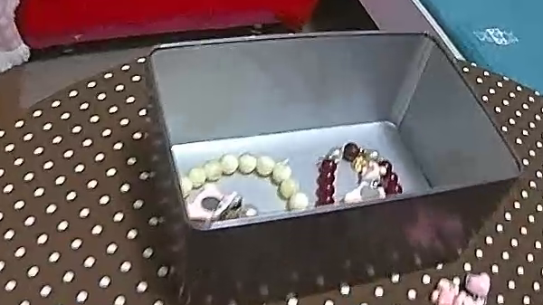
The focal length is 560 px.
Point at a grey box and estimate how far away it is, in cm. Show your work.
Position in the image: (289, 98)
Endpoints: (312, 35), (357, 282)
Apparent span = sqrt((357 - 312)**2 + (282 - 35)**2) = 251 px
Physical span ~ 11.5 cm
Depth = focal length * physical span / apparent span = 560 * 11.5 / 251 = 25.7 cm
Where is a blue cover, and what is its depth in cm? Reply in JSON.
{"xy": [535, 24], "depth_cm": 94.1}
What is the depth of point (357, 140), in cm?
30.3
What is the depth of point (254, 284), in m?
0.22
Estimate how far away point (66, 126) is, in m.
0.30
